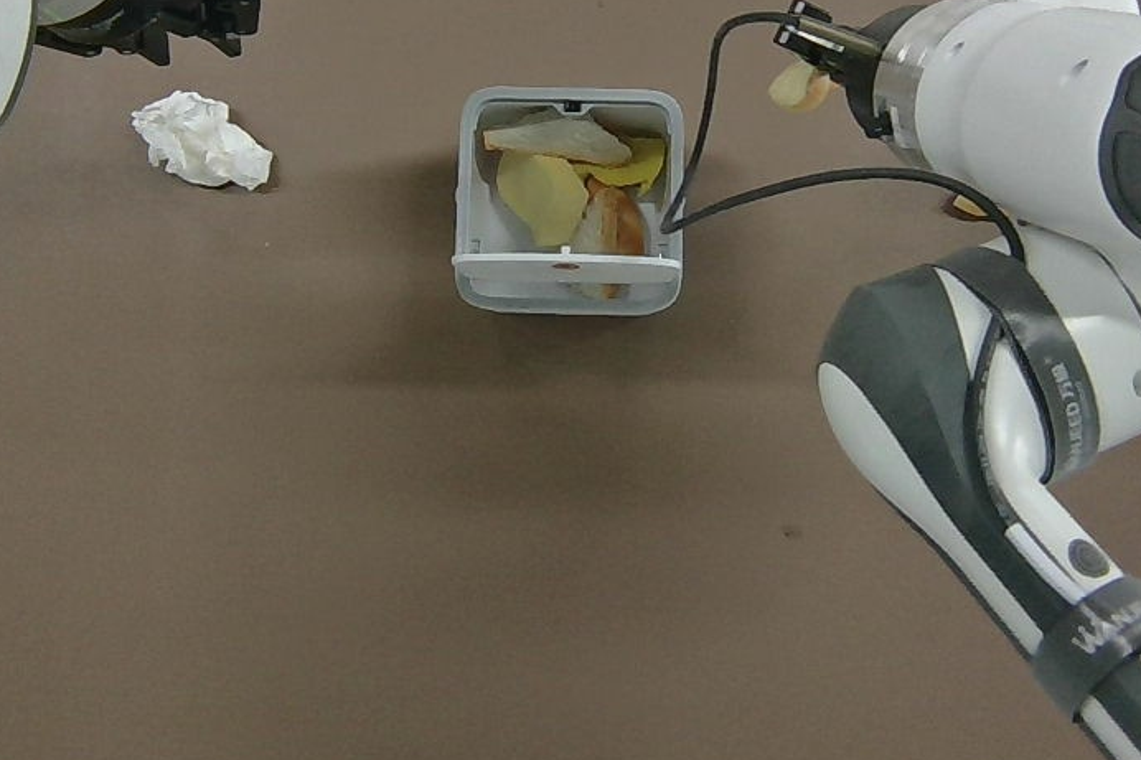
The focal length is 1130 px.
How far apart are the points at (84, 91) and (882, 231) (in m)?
0.636
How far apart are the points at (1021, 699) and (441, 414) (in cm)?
47.9
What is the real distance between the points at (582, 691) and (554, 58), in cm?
48.0
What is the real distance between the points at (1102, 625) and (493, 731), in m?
0.562
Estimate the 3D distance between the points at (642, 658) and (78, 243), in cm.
53.0
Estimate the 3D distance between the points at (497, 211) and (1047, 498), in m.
0.535
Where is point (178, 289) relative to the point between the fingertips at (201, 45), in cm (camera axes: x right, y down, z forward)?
-7.5, 16.3, 16.3
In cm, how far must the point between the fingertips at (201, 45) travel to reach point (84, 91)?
24.2
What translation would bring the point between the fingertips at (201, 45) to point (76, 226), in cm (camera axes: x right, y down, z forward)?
-15.4, 11.5, 16.5
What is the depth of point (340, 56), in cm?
89.4
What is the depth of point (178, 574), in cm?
84.4
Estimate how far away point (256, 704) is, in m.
0.825
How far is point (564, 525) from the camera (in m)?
0.850
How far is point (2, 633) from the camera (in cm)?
82.0
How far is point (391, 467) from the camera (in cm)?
85.3
